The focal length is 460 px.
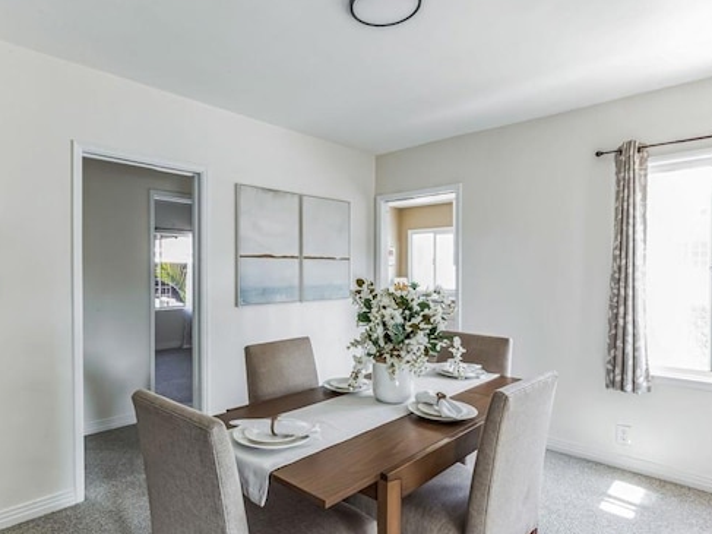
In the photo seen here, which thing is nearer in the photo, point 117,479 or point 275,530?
point 275,530

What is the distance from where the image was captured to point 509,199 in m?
3.73

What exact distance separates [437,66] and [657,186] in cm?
176

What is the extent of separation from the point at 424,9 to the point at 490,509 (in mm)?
2017

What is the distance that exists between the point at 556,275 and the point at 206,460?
303cm

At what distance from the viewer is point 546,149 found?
11.7 feet

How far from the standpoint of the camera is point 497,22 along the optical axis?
224 centimetres

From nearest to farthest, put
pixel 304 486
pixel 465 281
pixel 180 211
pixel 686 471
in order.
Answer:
pixel 304 486 < pixel 686 471 < pixel 465 281 < pixel 180 211

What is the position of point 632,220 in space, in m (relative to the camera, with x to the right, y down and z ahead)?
(1.74, -0.29, 3.10)

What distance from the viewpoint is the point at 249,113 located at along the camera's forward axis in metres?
3.34

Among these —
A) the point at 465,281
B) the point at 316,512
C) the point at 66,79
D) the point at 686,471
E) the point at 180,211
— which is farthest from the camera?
the point at 180,211

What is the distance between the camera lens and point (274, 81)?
2.79 metres

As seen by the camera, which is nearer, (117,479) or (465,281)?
(117,479)

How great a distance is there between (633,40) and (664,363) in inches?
79.8

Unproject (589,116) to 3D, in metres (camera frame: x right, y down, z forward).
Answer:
(1.61, -1.04, 3.38)

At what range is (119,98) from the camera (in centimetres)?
264

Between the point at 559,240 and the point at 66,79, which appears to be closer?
the point at 66,79

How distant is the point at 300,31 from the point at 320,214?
1906mm

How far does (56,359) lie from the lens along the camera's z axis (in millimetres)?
2336

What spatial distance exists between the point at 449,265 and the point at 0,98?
6.56 meters

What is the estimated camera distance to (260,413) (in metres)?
1.86

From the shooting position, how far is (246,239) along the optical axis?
339 cm

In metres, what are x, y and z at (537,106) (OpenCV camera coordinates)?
(1.24, -1.11, 3.36)
